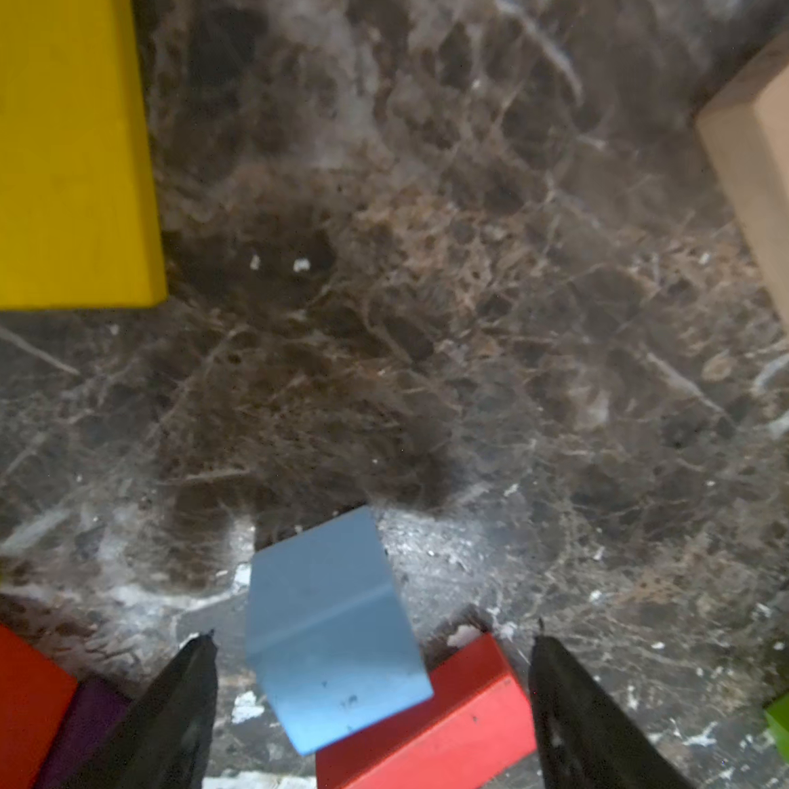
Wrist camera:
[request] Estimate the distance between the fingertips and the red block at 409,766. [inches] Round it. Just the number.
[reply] 2
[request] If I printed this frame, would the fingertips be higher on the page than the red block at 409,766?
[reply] yes
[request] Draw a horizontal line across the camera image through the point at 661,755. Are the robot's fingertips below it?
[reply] no
